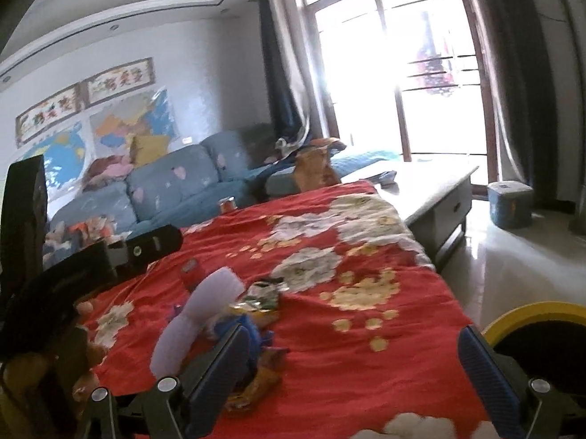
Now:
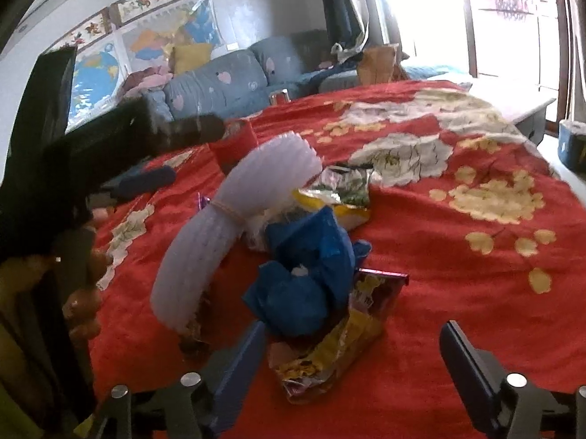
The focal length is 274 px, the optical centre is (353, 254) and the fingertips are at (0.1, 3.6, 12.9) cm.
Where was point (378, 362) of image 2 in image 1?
[278, 394]
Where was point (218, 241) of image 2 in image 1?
[189, 334]
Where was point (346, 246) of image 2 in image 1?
[255, 336]
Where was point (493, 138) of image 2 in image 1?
[372, 243]
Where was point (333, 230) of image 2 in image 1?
[248, 328]
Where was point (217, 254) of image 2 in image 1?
[188, 341]
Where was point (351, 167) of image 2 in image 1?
[270, 281]
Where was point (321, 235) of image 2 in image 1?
[243, 330]
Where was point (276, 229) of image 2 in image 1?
[221, 326]
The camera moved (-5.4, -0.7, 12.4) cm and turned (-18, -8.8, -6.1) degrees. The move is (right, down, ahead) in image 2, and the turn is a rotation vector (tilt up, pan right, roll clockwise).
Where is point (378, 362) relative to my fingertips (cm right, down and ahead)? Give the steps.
In image 1: (278, 394)
Lens distortion: too large to triangulate
Estimated depth ≈ 12.8 cm
Right of the camera ≈ 1.3 cm
Down from the camera ≈ 5.3 cm
Offset = (right, down, depth) - fingertips = (1.3, 5.3, 12.8) - (0.1, 3.6, 12.9) = (1.2, 1.7, -0.1) cm
Between the fingers? maybe
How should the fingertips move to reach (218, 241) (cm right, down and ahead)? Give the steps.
In image 1: (189, 334)
Lens distortion: too large to triangulate
Estimated depth ≈ 15.0 cm
Right of the camera ≈ -8.1 cm
Down from the camera ≈ -0.8 cm
Offset = (right, down, depth) - fingertips = (-8.1, -0.8, 15.0) - (0.1, 3.6, 12.9) = (-8.2, -4.4, 2.1) cm
Between the fingers? no
